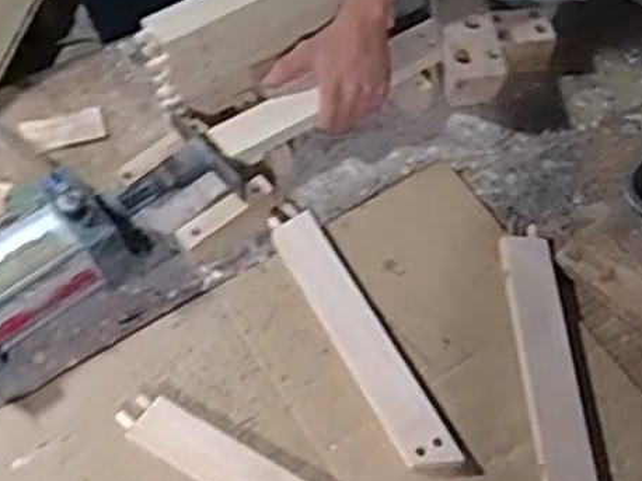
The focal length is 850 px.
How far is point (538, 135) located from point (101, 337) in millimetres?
517

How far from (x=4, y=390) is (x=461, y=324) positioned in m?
0.44

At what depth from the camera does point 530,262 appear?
839mm

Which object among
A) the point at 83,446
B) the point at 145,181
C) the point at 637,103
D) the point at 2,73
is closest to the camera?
the point at 83,446

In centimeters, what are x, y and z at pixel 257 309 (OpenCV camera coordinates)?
(-6.2, 6.8, 84.6)

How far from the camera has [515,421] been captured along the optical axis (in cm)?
77.4

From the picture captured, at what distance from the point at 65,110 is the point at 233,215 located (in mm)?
272

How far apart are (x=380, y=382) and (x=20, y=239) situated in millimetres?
355

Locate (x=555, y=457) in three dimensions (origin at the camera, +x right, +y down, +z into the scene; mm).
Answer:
(210, 194, 753)

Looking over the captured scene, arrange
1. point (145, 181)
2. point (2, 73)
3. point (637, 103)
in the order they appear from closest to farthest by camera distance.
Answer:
point (145, 181) < point (637, 103) < point (2, 73)

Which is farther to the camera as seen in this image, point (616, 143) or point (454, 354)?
point (616, 143)

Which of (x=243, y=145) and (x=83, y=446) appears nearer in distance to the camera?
(x=83, y=446)

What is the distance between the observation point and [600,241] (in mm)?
864

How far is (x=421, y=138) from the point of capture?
959 mm

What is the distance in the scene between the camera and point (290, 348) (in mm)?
824

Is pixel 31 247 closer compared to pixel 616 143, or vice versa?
pixel 31 247

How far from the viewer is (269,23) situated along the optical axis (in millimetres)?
924

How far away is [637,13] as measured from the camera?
3.449 ft

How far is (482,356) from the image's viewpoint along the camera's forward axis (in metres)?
0.80

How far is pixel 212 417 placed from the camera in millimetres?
793

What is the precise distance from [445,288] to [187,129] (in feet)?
1.04

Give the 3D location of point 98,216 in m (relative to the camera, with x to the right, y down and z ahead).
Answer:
(-0.202, -0.022, 0.794)

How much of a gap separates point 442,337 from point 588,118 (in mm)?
333
